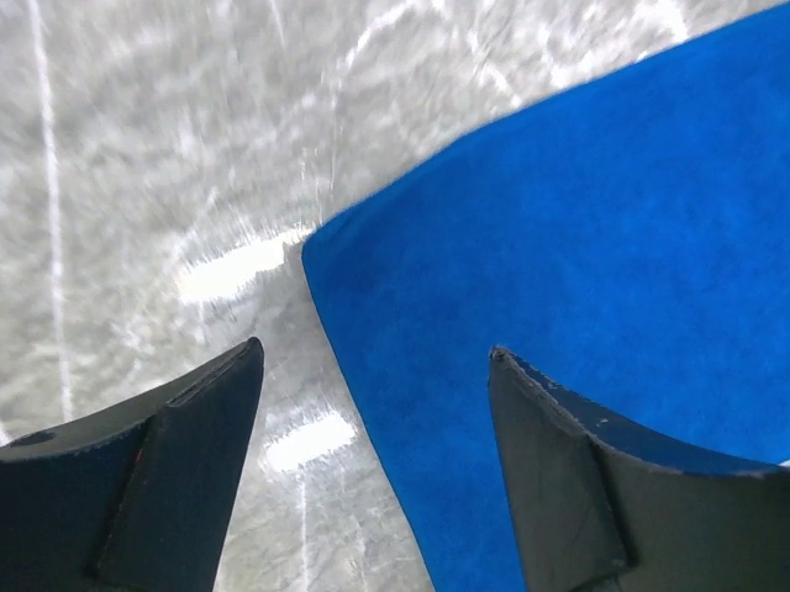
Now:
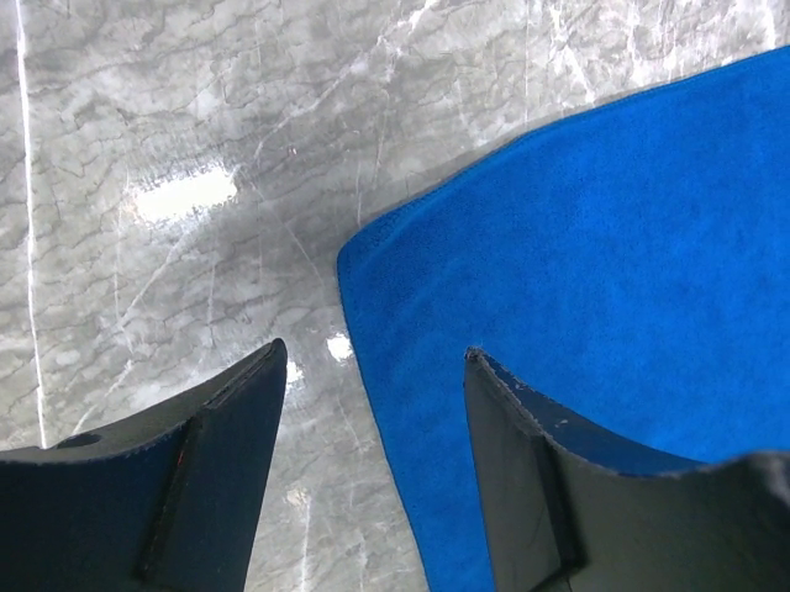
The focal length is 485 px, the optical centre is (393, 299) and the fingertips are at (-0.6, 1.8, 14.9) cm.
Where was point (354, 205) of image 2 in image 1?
[316, 212]
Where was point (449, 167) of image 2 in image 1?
[395, 172]
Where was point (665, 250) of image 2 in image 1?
[616, 229]
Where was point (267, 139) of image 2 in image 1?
[238, 166]
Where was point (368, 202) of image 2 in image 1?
[327, 209]
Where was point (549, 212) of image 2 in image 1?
[493, 204]
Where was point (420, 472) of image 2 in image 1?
[405, 456]
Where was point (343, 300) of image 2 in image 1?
[313, 295]
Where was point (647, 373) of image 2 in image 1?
[621, 348]
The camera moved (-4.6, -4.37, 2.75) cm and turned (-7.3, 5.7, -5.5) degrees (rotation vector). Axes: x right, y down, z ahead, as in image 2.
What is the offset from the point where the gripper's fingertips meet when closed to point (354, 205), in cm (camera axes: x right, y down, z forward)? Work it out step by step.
Same point in image 1: (316, 212)
Lens distortion: small
With the camera's turn undone = (316, 212) rotated by (7.3, -5.7, 5.5) degrees = (274, 134)
Parallax in x = 274 - 354 = -80 px
Pixels from centre = 274 - 393 = -119 px
Depth = (focal length × move right - pixels from centre × move ahead) / parallax = (485 × (-4.6) - (-119) × 2.75) / (-80) = (-2231 - (-327.25)) / (-80) = -1903.75 / (-80) = 23.8 cm
Right of the camera = (x - centre x) × depth / focal length = (354 - 393) × 23.8 / 485 = -1.9 cm
Down from the camera = (y - centre y) × depth / focal length = (205 - 299) × 23.8 / 485 = -4.6 cm
Offset = (right, down, depth) - fingertips = (-1.9, -4.6, 23.8) - (-0.6, 1.8, 14.9) = (-1.3, -6.4, 8.9) cm
Between the fingers? no
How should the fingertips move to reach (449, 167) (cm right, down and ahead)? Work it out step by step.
Same point in image 1: (395, 172)
Lens distortion: small
With the camera's turn undone = (395, 172) rotated by (7.3, -5.7, 5.5) degrees = (361, 101)
Parallax in x = 361 - 449 = -88 px
Pixels from centre = 361 - 393 = -32 px
Depth = (focal length × move right - pixels from centre × move ahead) / parallax = (485 × (-4.6) - (-32) × 2.75) / (-88) = (-2231 - (-88)) / (-88) = -2143 / (-88) = 24.4 cm
Right of the camera = (x - centre x) × depth / focal length = (449 - 393) × 24.4 / 485 = 2.8 cm
Down from the camera = (y - centre y) × depth / focal length = (167 - 299) × 24.4 / 485 = -6.6 cm
Offset = (right, down, depth) - fingertips = (2.8, -6.6, 24.4) - (-0.6, 1.8, 14.9) = (3.4, -8.4, 9.5) cm
Between the fingers? no
